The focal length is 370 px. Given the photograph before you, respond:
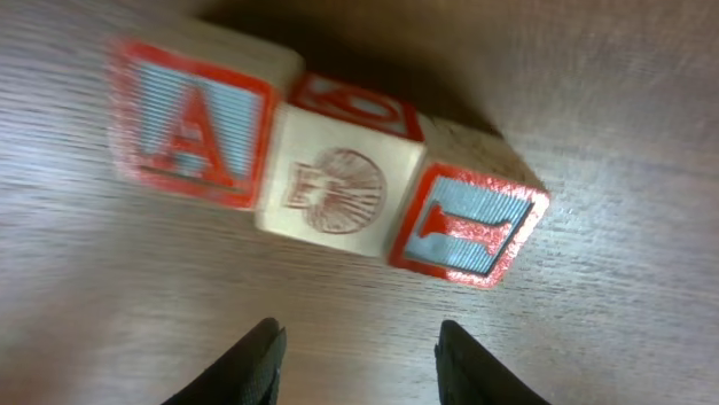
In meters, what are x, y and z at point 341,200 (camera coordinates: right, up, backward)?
(-0.004, 0.000, -0.081)

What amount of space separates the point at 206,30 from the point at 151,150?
0.030 metres

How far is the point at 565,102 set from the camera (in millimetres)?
99

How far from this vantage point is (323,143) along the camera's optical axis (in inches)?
2.91

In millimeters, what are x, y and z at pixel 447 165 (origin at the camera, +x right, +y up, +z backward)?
(18, 8, -77)

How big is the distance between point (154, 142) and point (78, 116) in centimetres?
4.8

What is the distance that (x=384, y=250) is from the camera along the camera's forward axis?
88mm

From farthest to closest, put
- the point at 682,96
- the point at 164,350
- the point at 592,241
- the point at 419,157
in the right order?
the point at 164,350
the point at 592,241
the point at 682,96
the point at 419,157

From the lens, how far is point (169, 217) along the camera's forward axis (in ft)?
0.390

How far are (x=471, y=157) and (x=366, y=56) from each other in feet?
0.121

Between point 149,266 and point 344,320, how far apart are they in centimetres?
7.3

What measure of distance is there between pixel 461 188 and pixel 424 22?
4.2cm

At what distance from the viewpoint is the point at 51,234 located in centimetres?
12.3

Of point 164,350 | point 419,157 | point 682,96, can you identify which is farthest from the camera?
point 164,350

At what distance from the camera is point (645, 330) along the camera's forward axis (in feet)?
0.473

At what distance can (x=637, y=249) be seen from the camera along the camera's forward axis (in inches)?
4.89

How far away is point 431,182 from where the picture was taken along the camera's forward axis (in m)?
0.078

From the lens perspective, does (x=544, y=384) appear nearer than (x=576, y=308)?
No

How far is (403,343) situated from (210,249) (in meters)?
0.083

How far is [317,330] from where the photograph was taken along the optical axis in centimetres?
14.6

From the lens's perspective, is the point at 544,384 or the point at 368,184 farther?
the point at 544,384

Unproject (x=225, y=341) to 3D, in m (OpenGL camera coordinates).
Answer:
(-0.054, -0.056, -0.150)

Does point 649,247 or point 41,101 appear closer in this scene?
point 41,101
